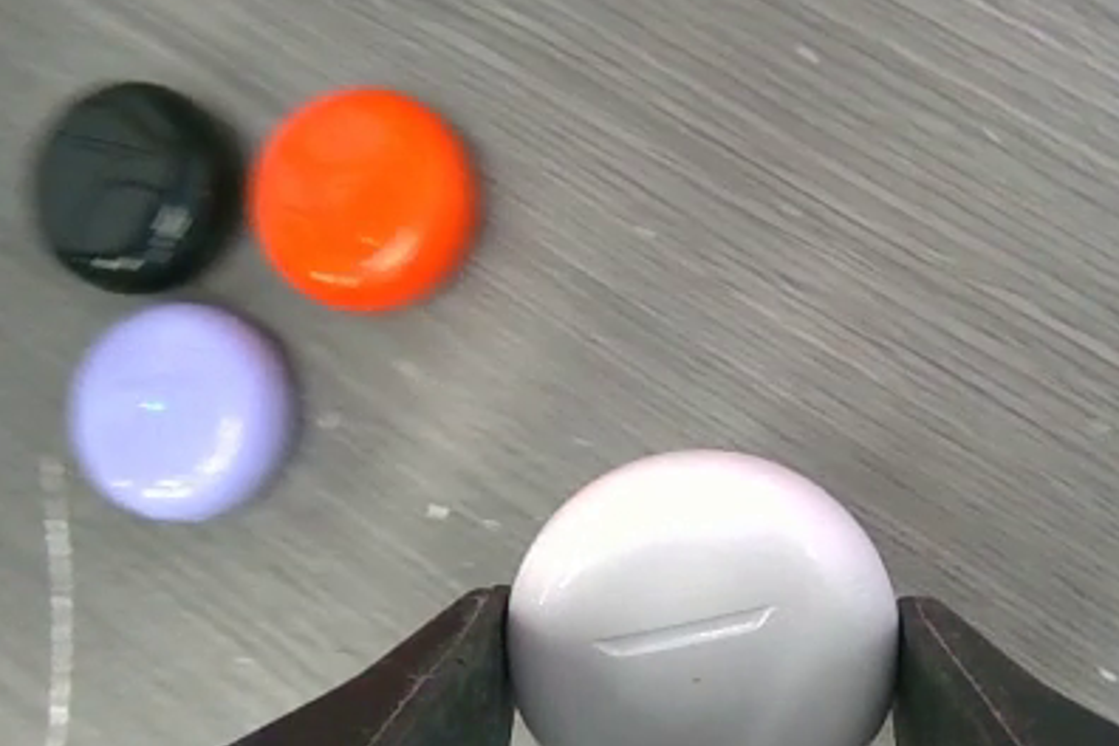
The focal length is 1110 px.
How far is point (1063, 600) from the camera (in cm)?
22.8
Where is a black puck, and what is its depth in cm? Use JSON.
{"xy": [134, 185], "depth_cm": 24.6}
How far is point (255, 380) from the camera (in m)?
0.242
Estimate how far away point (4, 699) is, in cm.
26.5
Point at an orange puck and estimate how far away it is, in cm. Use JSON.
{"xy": [368, 199], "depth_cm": 23.6}
